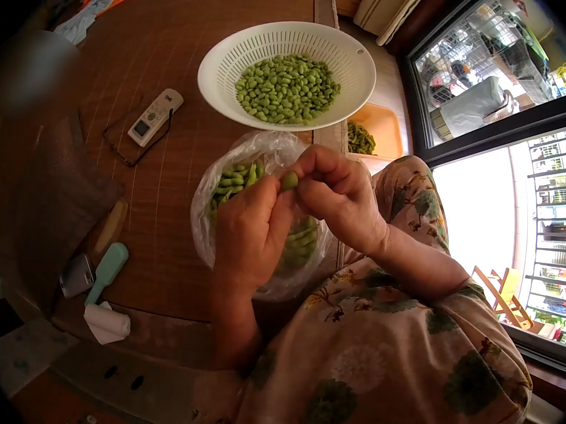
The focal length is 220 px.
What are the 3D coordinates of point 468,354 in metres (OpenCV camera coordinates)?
(0.181, 0.136, 0.116)

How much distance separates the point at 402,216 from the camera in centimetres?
46.1

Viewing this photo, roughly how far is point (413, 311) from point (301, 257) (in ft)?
0.620

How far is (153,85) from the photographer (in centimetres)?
35.9

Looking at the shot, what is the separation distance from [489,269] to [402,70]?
5.563 ft

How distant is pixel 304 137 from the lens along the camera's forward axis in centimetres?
37.3

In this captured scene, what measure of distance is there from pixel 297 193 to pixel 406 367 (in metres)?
0.206

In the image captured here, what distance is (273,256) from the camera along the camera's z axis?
199mm

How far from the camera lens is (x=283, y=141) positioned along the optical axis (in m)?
0.317

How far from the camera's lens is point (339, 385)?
16.6 cm

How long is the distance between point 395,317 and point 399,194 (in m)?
0.346

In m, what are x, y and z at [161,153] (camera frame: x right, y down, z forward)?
(-0.225, -0.110, 0.347)

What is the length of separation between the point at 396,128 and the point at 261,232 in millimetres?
783

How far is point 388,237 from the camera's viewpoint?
208mm

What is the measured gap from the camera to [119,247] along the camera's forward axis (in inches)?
12.09

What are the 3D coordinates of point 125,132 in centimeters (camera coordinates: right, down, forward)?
(-33.2, -17.1, 34.5)

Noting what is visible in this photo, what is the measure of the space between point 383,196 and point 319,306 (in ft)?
1.223

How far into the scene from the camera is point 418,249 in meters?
0.221
